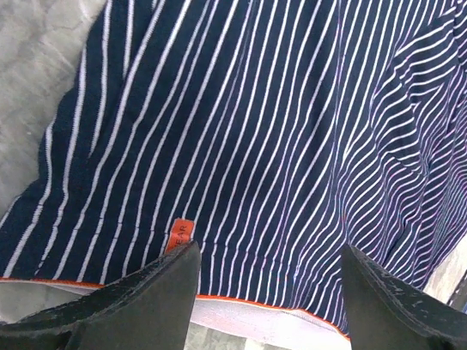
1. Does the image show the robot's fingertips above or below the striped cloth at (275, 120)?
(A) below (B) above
A
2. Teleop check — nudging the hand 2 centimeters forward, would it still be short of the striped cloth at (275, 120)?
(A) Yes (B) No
A
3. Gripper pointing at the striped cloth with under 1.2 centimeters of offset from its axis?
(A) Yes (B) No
B
